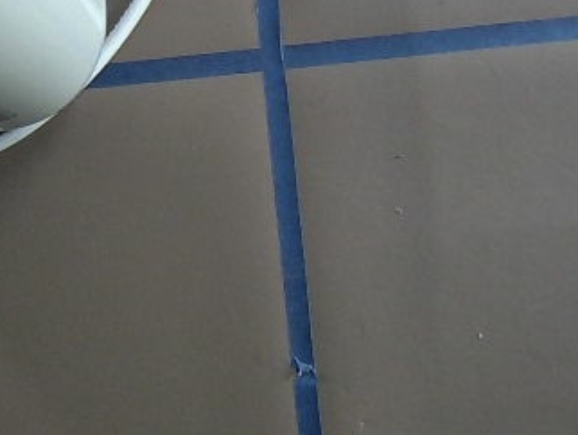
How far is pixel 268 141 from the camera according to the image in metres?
0.361

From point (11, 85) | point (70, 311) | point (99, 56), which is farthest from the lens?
point (70, 311)

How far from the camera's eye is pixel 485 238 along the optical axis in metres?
0.362

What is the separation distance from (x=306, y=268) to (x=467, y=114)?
0.314 ft

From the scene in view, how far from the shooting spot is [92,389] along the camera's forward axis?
35.9 cm

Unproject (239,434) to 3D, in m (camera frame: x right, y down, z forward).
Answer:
(-0.021, 0.094, 0.359)

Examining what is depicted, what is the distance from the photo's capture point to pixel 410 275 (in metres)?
0.361

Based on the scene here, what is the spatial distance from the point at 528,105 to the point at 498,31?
3.4cm

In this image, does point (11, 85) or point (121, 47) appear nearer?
point (11, 85)

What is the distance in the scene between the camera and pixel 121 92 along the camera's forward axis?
36.1cm

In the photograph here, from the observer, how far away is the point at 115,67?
361mm

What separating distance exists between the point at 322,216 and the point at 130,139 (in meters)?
0.089

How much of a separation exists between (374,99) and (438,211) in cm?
5.5

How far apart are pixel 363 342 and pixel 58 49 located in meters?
0.174

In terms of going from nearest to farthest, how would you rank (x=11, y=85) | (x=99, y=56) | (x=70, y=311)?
(x=11, y=85) < (x=99, y=56) < (x=70, y=311)

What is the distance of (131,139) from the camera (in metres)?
0.360

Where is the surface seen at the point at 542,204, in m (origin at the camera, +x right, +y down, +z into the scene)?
(0.109, -0.006, 0.362)

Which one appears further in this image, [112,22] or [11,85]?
[112,22]

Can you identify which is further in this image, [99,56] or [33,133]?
[33,133]

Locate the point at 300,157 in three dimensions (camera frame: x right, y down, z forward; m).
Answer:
(0.005, -0.026, 0.361)

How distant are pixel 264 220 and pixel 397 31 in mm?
98

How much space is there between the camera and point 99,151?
14.18 inches

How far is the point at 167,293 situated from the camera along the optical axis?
14.17 inches
